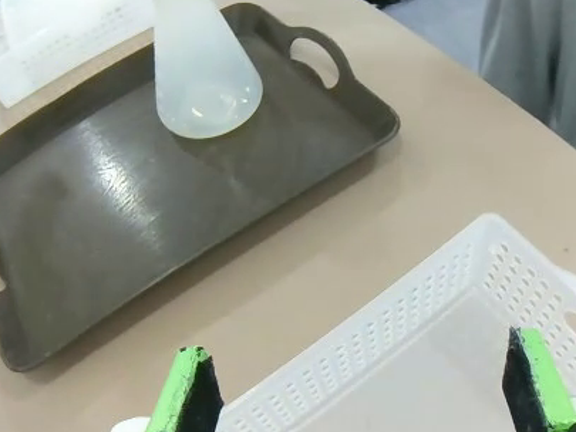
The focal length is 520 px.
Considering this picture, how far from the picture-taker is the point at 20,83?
564 mm

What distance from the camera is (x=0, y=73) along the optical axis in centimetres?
53.5

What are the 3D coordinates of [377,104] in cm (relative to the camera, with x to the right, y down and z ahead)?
(7.8, -10.0, 44.5)

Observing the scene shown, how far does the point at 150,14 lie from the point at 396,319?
0.490 m

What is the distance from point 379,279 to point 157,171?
0.228 meters

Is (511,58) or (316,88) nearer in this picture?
(316,88)

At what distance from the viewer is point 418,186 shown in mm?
422

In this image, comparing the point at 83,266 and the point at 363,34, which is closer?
the point at 83,266

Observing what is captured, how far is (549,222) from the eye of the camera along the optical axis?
0.383 meters

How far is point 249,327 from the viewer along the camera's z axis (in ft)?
1.224

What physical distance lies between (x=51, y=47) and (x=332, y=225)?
16.13 inches

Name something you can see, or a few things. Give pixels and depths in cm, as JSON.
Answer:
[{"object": "flask", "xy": [198, 47], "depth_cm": 41.3}]

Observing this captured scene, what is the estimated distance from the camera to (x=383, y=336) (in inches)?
12.80

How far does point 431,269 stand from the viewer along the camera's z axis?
30.9 cm

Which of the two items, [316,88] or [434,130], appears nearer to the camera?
[434,130]

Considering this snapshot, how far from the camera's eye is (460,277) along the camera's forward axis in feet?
1.121

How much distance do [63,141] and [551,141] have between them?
19.37 inches

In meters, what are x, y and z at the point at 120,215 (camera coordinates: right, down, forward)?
(-0.151, -0.001, 0.446)
